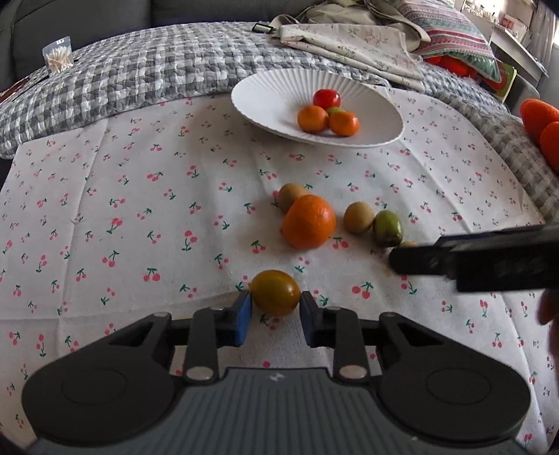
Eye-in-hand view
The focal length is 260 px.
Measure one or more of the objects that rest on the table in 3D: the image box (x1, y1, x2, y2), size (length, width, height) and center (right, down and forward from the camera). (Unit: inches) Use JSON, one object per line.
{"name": "small beige potato", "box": [343, 202, 375, 234], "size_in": [1.0, 0.9, 0.7], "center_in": [2.6, -0.3, 8.5]}

